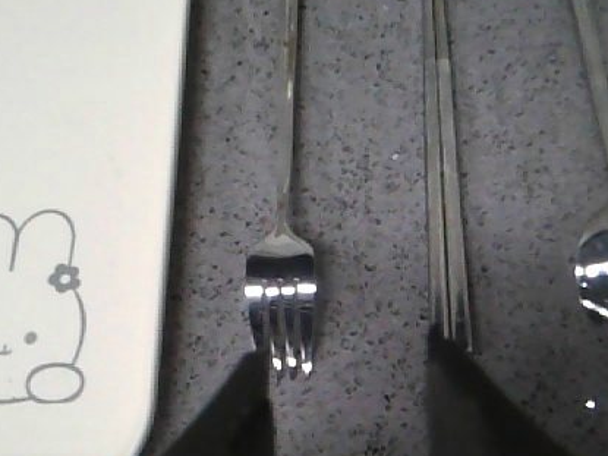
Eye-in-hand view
What's the camera depth reading for the chopsticks located at (444,145)? Report lengths in centimeters.
Answer:
Roughly 26.8 cm.
How far is the fork located at (289,182) from where the picture was taken? Report lengths in centimeters.
Answer:
Roughly 27.2 cm.
Is pixel (255,320) further away from the camera than pixel (123,2)? (Y/N)
Answer:
N.
how far apart the fork located at (289,182) and pixel (150,104)
Report lengths in centimeters.
Answer:
Roughly 6.8 cm.
Give me the range from the camera to pixel (359,387). Report lengths in centimeters.
Answer:
Roughly 24.5 cm.
If I'm looking through this camera, how far away is pixel (216,244)? Report lengths in centimeters.
Answer:
Roughly 26.9 cm.
